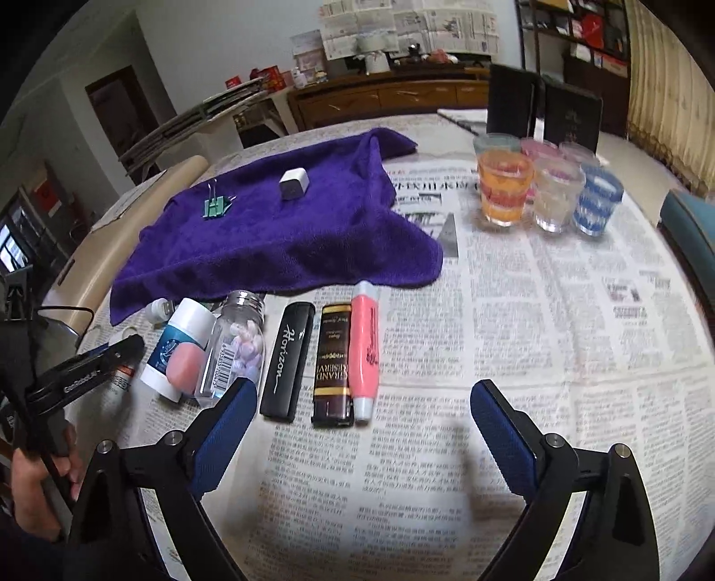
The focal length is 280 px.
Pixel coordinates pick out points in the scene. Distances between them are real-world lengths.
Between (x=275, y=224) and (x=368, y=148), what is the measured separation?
0.140 metres

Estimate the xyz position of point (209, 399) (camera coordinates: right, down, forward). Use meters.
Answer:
(-0.085, 0.052, 0.130)

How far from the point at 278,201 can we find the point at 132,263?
21.7cm

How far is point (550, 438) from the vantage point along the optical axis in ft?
0.208

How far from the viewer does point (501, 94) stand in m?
0.243

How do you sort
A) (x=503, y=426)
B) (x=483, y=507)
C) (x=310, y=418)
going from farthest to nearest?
(x=310, y=418) > (x=483, y=507) > (x=503, y=426)

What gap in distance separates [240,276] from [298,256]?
5.6cm

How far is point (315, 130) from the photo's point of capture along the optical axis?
0.486m

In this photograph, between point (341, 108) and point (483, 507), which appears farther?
point (341, 108)

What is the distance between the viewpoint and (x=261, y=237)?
257 millimetres

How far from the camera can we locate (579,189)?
6.07 inches

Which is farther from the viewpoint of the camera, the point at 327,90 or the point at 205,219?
the point at 327,90

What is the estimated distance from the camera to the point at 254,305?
177 millimetres

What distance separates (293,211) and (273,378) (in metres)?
0.186

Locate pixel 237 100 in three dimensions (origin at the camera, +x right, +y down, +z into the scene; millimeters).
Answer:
(-713, -1174, 1128)

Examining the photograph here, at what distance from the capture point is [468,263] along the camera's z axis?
18.9 cm

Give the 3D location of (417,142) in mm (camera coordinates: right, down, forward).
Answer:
(79, -235, 342)

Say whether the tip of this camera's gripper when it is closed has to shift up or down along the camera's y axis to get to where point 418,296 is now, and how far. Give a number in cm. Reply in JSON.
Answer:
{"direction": "up", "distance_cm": 4.3}

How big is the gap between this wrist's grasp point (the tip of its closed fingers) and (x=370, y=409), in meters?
0.018

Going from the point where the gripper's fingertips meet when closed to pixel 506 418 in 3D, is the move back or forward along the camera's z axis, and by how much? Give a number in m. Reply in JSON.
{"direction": "back", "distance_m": 0.052}

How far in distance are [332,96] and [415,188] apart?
1946mm

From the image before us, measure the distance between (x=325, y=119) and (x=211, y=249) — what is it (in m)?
1.992

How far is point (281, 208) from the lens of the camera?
28.3cm

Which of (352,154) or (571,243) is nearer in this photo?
(571,243)

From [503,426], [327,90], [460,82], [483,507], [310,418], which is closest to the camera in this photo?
[503,426]

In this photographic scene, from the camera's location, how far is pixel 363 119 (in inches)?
67.44

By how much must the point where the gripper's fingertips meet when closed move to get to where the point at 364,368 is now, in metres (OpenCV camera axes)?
(0.000, -0.003, 0.015)
